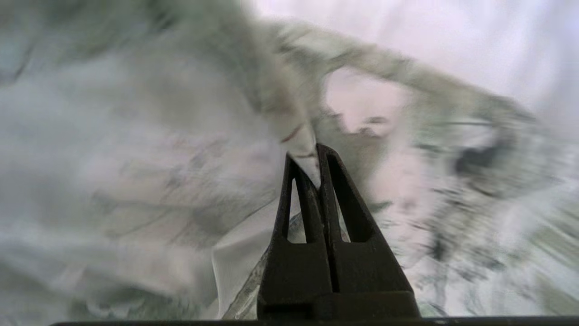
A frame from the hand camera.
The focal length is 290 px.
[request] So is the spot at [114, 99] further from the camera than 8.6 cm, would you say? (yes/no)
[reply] yes
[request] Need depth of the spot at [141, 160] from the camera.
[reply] about 15.6 cm
